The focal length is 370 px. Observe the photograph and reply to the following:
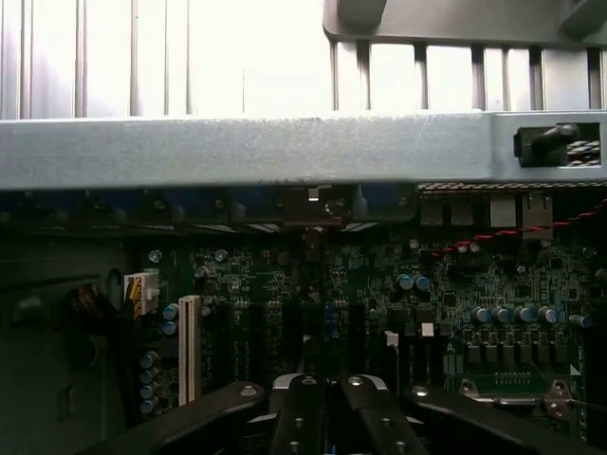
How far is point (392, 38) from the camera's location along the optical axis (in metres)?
0.255

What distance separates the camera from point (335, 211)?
126 millimetres

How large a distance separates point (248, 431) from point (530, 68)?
0.941 feet

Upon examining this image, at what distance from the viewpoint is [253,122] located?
0.274 ft

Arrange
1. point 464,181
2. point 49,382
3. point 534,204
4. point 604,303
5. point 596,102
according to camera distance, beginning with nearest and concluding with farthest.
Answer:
point 464,181, point 49,382, point 534,204, point 604,303, point 596,102

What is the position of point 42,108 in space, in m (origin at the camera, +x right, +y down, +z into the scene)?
(-0.180, -0.086, 0.255)

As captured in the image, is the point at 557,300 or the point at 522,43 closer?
the point at 557,300

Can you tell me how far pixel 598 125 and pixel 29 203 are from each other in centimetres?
16.6

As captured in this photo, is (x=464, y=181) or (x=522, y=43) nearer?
(x=464, y=181)

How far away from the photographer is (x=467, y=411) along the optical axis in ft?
0.295

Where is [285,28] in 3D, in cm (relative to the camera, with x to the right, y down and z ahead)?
(-1.2, -14.1, 25.7)

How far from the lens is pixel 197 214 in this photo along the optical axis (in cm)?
12.7

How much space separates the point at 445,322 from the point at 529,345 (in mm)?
51

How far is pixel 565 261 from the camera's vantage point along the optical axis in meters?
0.230

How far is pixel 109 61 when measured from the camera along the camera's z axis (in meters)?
0.257

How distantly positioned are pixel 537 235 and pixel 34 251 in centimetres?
24.5

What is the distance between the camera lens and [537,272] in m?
0.230

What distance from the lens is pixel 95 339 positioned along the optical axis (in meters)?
0.189

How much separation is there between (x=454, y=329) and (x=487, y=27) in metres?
0.204

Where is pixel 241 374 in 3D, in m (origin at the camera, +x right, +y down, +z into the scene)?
(-0.038, 0.089, 0.231)

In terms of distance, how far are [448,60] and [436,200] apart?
0.110 meters

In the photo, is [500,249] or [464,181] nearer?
[464,181]

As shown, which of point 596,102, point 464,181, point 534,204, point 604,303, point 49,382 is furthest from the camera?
point 596,102
